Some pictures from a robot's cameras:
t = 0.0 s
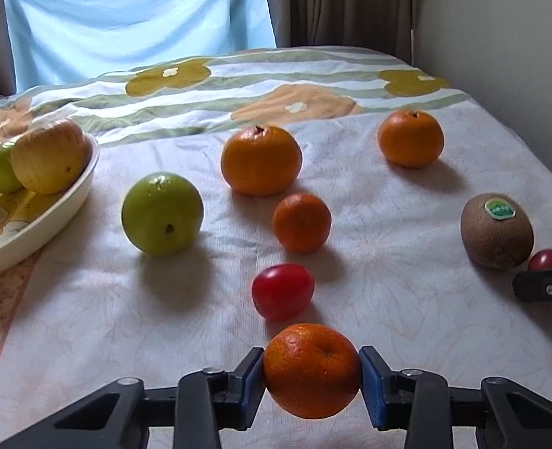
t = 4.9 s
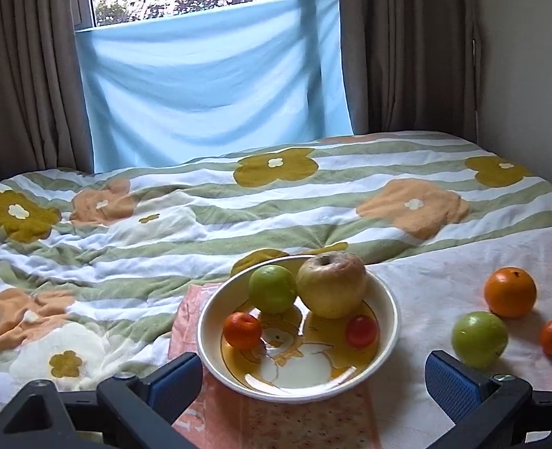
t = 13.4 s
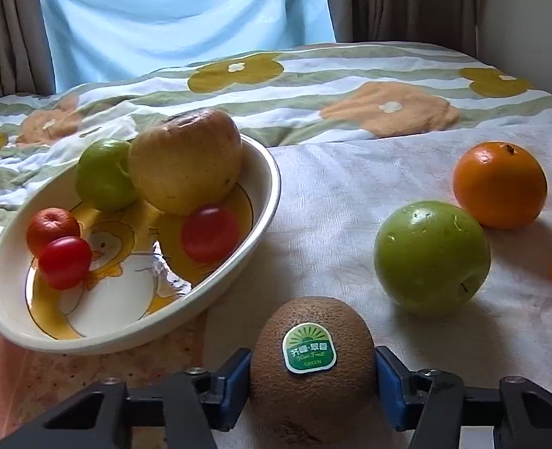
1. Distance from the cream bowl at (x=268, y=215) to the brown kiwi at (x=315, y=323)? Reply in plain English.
Around 71 mm, point to point.
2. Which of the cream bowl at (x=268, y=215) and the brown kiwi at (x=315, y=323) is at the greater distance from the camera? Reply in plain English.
Probably the cream bowl.
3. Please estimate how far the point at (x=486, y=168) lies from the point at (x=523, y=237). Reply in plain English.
Close to 51 mm.
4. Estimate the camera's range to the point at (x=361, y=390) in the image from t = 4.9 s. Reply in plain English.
About 315 mm.
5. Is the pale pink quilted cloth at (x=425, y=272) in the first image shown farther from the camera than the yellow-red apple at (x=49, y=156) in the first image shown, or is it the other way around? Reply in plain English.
the yellow-red apple
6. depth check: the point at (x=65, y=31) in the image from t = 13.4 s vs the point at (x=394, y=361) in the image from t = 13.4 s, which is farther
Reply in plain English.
I think the point at (x=65, y=31) in the image from t = 13.4 s.
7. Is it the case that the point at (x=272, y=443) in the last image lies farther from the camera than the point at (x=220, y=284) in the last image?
no
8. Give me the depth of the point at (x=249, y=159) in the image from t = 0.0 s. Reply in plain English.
About 271 mm from the camera.
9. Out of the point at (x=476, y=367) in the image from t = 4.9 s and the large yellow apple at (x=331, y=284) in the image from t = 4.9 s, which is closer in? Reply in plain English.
The point at (x=476, y=367) in the image from t = 4.9 s is in front.
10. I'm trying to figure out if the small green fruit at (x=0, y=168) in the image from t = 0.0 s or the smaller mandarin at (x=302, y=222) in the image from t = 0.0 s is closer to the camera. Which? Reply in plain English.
The smaller mandarin, I think.
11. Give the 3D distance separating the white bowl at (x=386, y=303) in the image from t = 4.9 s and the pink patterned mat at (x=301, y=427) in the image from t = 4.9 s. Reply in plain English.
About 150 mm apart.
